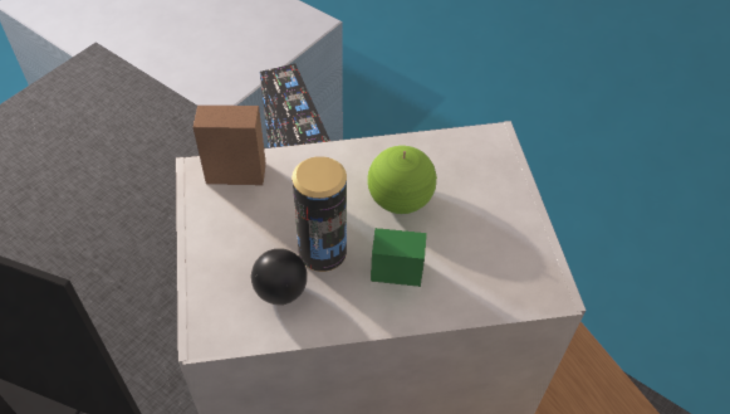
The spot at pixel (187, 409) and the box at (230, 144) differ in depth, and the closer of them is the box at (230, 144).
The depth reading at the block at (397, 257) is 760 millimetres.
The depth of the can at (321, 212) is 721 millimetres.
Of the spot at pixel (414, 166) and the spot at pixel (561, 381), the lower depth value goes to the spot at pixel (414, 166).
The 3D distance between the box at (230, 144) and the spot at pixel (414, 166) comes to 205 millimetres.
